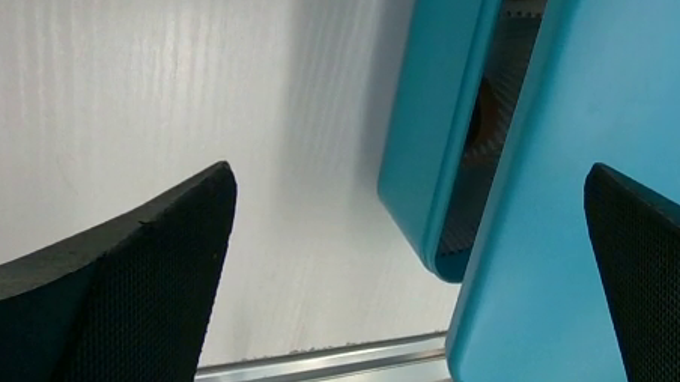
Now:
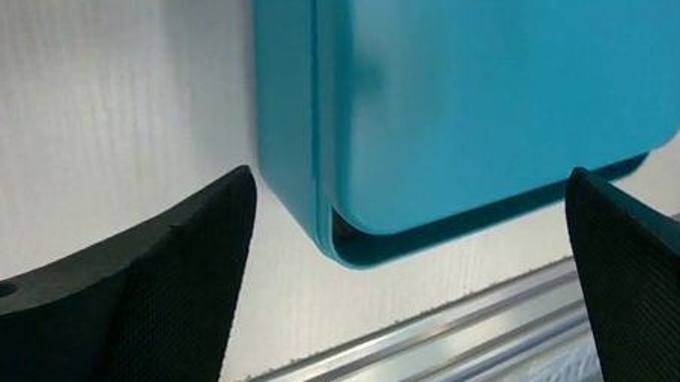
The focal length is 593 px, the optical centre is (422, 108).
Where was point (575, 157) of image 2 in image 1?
hidden
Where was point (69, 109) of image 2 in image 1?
[248, 114]
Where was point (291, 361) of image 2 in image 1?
[348, 343]
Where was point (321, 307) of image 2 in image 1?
[382, 304]
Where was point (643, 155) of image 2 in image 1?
hidden
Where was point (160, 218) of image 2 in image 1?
on the gripper
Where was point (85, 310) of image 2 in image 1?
on the gripper
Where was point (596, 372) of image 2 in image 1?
out of view
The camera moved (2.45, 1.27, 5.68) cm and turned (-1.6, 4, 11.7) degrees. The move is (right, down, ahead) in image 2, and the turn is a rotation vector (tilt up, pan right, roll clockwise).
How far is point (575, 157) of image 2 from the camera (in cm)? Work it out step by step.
Same point in image 1: hidden, so can't triangulate
Depth ≈ 23.9 cm
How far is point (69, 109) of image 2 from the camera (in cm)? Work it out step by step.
Same point in image 1: (248, 114)
Lens distortion: small
Corrected for the turn = (248, 114) rotated by (1.6, -4, -11.7) degrees = (206, 138)
Parallax in x = 206 − 69 = 137 px
Pixels from centre = 206 − 422 = -216 px
Depth = (focal length × move right − pixels from centre × move ahead) ÷ parallax = (593 × 2.45 − (-216) × 5.68) ÷ 137 = (1452.85 − (-1226.88)) ÷ 137 = 2679.73 ÷ 137 = 19.6 cm
